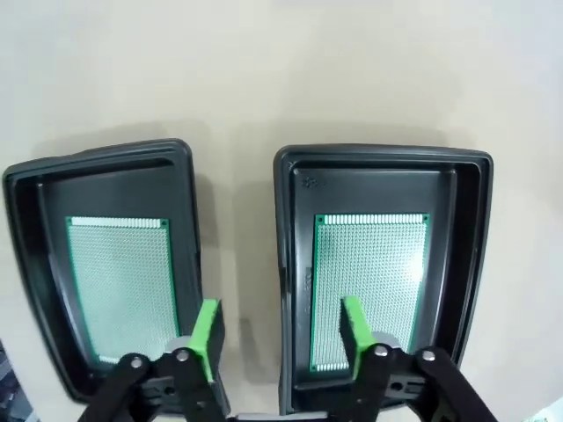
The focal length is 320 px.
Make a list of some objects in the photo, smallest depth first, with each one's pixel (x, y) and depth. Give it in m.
1. black plastic tray: [150, 178], 0.183 m
2. black plastic tray: [454, 186], 0.194 m
3. green perforated circuit board: [122, 270], 0.197 m
4. green perforated circuit board: [380, 260], 0.203 m

